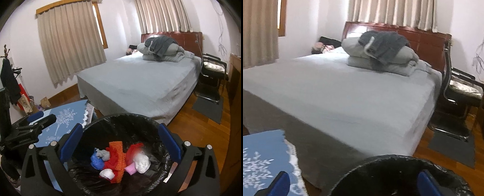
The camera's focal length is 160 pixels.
The camera sees the black chair at (462, 95) at a depth of 1.31 m.
The vector from the black liner at (380, 165) to the grey bed at (353, 95) has a length of 0.56 m.
The range from the camera to the grey bed at (353, 95) is 0.87 m.
The black liner at (380, 165) has a depth from the camera of 0.34 m.
In this image, the depth of the point at (282, 0) is roughly 1.92 m.
